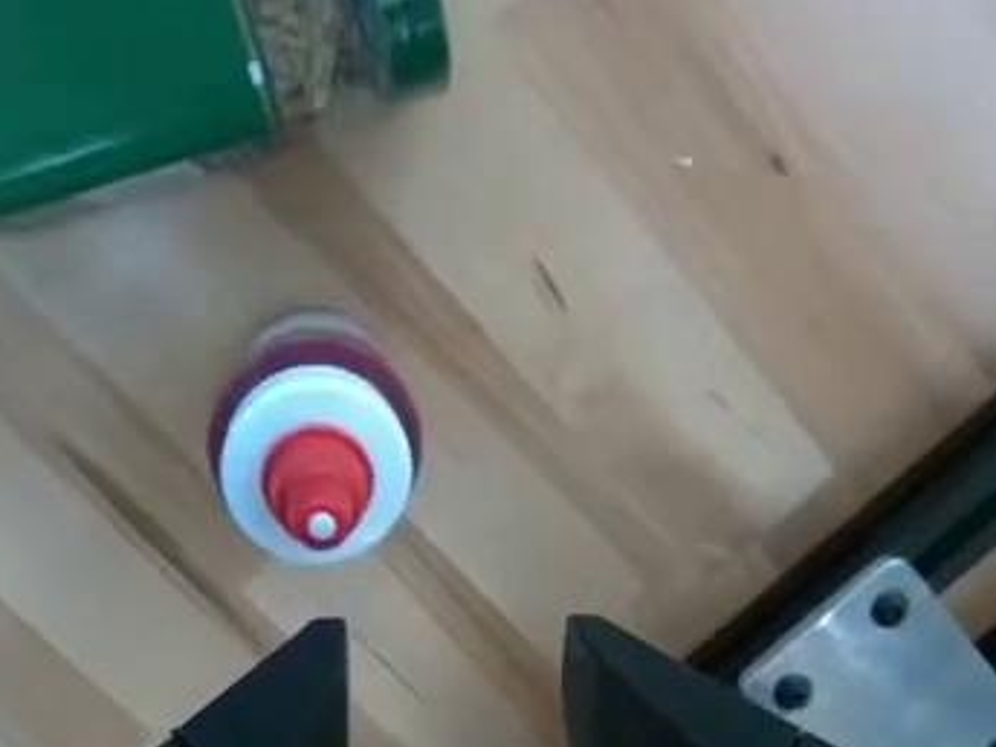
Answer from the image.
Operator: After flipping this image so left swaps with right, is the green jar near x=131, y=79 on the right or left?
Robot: right
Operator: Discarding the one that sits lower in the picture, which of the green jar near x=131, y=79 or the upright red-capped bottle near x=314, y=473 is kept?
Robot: the green jar
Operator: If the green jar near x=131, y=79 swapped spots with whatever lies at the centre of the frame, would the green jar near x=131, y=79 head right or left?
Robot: right
